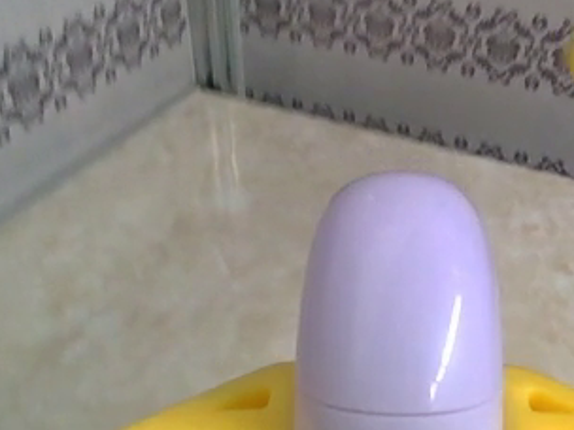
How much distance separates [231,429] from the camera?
0.076 m

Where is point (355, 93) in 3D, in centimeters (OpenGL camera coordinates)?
(6.9, 12.1, -72.9)

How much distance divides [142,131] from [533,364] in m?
0.401

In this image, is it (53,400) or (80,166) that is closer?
(53,400)

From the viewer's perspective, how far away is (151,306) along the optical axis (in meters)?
0.492

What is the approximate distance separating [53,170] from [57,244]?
0.388ft

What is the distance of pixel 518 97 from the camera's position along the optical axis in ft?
2.105

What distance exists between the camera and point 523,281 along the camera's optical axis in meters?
0.487

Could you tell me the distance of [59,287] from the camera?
20.14 inches

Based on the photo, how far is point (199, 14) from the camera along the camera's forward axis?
74.3 centimetres

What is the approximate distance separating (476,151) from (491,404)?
2.135 feet

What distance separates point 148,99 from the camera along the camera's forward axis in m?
0.727

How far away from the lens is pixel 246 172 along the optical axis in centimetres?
61.2

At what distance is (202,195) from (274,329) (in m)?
0.158

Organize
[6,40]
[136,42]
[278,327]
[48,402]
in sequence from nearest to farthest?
[48,402] → [278,327] → [6,40] → [136,42]

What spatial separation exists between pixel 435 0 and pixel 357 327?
0.612m

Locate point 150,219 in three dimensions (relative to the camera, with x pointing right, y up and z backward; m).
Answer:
(-0.098, -0.002, -0.567)

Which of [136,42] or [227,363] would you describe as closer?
[227,363]

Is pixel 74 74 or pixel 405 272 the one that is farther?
pixel 74 74

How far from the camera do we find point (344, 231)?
0.076 metres

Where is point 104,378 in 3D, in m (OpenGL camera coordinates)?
(-0.100, -0.091, -0.446)

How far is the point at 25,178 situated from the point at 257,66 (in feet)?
0.857

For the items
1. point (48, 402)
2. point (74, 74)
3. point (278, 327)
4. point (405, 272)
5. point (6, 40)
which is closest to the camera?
point (405, 272)
